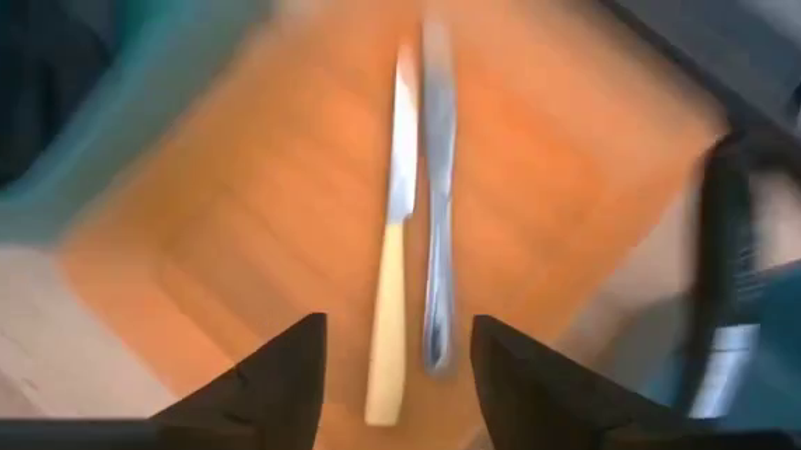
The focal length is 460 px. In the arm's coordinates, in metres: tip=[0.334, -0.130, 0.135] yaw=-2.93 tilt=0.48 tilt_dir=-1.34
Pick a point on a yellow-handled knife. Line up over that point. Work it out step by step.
Yellow-handled knife: pixel (389, 330)
Going straight down, the gripper lands at: (386, 321)
Gap right in the image: about 0.001 m
Gap up in the image: about -0.004 m
Image right, in the arm's axes = (cos(yaw), sin(yaw)) = (cos(-2.93), sin(-2.93)) = (-0.978, -0.210)
Image up, in the arm's axes = (-sin(yaw), cos(yaw)) = (0.210, -0.978)
Move = gap right * image right + gap up * image up = 0.001 * (-0.978, -0.210) + (-0.004) * (0.210, -0.978) = (-0.002, 0.004) m
Target = tip + move = (0.334, -0.130) + (-0.002, 0.004) = (0.332, -0.126) m
Length of the move = sqrt((-0.002)^2 + 0.004^2) = 0.004 m
Lined up before the move (within 0.02 m)? 0.004 < 0.02, so yes
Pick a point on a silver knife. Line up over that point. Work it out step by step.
Silver knife: pixel (439, 210)
Going straight down, the gripper lands at: (386, 321)
Gap right in the image: about 0.030 m
Gap up in the image: about 0.061 m
Image right, in the arm's axes = (cos(yaw), sin(yaw)) = (cos(-2.93), sin(-2.93)) = (-0.978, -0.210)
Image up, in the arm's axes = (-sin(yaw), cos(yaw)) = (0.210, -0.978)
Move = gap right * image right + gap up * image up = 0.030 * (-0.978, -0.210) + 0.061 * (0.210, -0.978) = (-0.017, -0.066) m
Target = tip + move = (0.334, -0.130) + (-0.017, -0.066) = (0.317, -0.196) m
Length of the move = sqrt((-0.017)^2 + (-0.066)^2) = 0.068 m
Lined up before the move (within 0.02 m)? 0.068 >= 0.02, so no
